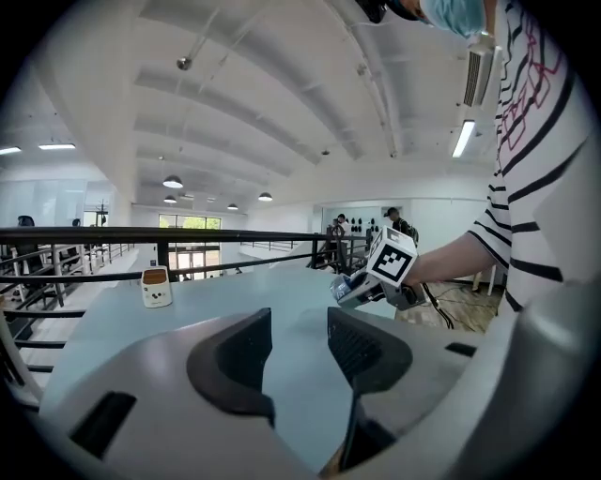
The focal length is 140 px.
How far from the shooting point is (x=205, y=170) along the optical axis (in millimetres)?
4174

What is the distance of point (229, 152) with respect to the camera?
12.470ft

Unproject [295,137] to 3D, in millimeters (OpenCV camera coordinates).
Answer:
(-143, -2979, 3586)

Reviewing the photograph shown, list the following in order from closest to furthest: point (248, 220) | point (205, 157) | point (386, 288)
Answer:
point (386, 288)
point (205, 157)
point (248, 220)

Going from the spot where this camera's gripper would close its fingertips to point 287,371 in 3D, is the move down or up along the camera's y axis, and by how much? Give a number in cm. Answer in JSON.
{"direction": "down", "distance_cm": 20.8}

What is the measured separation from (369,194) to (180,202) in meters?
7.31

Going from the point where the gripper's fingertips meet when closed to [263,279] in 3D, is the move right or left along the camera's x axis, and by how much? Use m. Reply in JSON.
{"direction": "left", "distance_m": 0.218}

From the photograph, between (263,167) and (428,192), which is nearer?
(428,192)

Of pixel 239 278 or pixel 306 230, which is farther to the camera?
pixel 306 230

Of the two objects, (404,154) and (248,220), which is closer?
(404,154)

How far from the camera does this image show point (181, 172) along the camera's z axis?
4053mm

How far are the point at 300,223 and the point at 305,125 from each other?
3.51 m

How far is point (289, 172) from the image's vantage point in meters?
5.82

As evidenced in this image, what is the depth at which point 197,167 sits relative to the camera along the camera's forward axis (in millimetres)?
3937

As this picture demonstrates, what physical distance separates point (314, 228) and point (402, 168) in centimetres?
379.8

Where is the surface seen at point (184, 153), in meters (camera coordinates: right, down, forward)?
(-3.669, -2.757, 3.337)

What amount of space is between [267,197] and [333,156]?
2.84 m

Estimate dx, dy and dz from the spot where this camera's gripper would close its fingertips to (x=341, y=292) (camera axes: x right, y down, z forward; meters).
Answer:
(0.089, 0.072, 0.206)

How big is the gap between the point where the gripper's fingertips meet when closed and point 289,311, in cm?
40.7

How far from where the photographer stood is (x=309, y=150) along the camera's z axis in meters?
4.27

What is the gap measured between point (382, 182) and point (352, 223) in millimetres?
1844

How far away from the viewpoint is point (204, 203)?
18.197ft

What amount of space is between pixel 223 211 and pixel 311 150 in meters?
4.88

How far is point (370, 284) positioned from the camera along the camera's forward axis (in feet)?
0.82

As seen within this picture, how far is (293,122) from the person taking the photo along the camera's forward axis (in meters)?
2.96

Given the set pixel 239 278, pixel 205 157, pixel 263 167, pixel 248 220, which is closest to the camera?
pixel 239 278

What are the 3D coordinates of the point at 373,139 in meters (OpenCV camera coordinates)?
(1.992, -2.759, 3.146)
